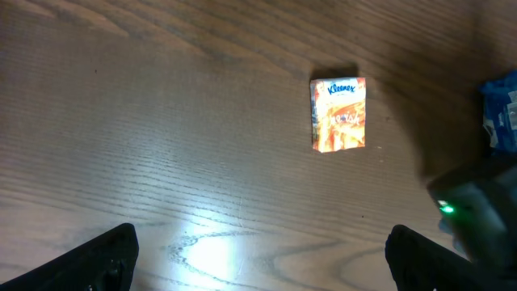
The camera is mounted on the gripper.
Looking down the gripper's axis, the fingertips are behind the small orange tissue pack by 18.7 centimeters.
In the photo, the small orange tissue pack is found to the right of the gripper.
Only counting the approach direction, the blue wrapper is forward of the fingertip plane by 23.3 centimeters.
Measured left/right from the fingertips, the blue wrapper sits 27.9 centimeters to the right.
